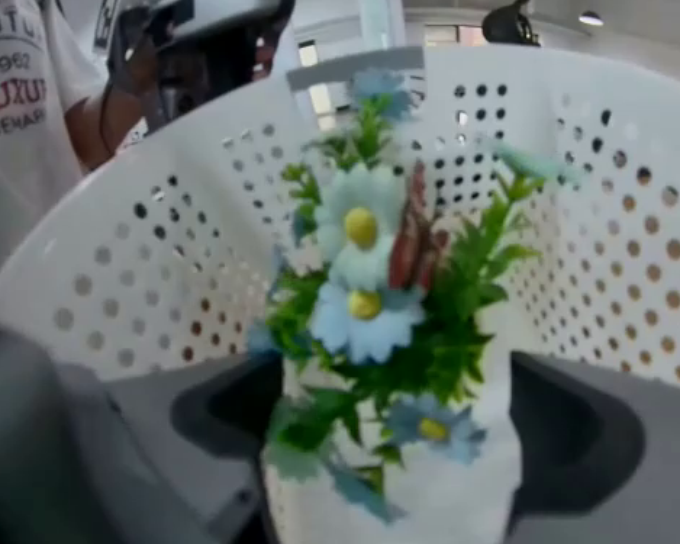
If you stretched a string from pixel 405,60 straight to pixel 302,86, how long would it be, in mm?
61 mm.
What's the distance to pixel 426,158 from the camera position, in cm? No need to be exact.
13 cm.
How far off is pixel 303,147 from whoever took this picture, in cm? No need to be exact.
13 cm.
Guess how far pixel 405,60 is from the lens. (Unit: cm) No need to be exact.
8 cm.
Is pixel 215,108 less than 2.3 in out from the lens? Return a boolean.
False
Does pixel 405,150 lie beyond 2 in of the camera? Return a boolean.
True
